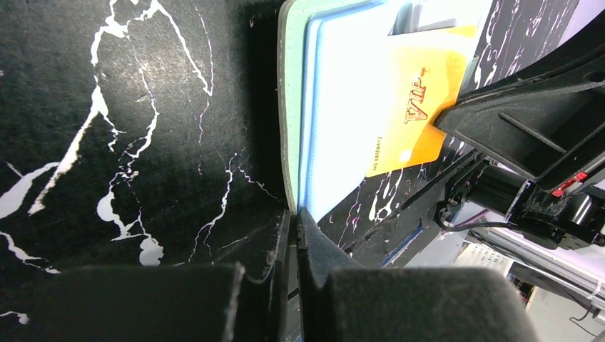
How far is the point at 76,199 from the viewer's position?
8.5 centimetres

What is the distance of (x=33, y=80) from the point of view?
0.224 ft

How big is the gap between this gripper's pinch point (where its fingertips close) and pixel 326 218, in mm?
51

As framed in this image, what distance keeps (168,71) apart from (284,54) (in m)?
0.036

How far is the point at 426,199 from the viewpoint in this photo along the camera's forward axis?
35.3 centimetres

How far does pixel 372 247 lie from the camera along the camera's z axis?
285 mm

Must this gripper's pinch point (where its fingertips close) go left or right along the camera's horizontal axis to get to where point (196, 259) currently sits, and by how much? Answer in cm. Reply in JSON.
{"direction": "left", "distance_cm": 4.0}

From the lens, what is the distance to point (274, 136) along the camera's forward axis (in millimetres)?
130

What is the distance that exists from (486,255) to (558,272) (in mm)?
146

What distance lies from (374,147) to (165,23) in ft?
0.378

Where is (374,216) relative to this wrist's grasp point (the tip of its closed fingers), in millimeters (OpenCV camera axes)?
(65, 17, 103)

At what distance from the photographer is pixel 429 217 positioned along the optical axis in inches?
15.63

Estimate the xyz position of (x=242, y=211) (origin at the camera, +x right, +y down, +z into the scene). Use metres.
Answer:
(-0.024, 0.017, 0.136)

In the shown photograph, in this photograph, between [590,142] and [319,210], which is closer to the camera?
[319,210]

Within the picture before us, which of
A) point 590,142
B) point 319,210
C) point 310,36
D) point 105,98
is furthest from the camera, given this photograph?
point 590,142

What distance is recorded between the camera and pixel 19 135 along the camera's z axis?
0.071 m

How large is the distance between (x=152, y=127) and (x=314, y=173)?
2.70 inches

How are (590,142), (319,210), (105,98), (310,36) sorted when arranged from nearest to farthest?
(105,98) → (310,36) → (319,210) → (590,142)

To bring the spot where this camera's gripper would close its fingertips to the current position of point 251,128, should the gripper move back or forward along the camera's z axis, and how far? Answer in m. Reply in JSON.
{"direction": "back", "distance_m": 0.030}

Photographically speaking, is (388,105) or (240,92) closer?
(240,92)

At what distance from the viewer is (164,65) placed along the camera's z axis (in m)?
0.087

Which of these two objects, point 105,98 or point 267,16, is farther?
point 267,16

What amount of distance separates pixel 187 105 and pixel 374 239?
228mm

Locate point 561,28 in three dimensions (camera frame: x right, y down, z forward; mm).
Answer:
(413, -229, 476)

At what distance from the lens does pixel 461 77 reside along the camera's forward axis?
0.171m

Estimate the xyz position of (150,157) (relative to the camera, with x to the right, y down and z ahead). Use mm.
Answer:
(-46, -5, 95)

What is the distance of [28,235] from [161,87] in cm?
5.3
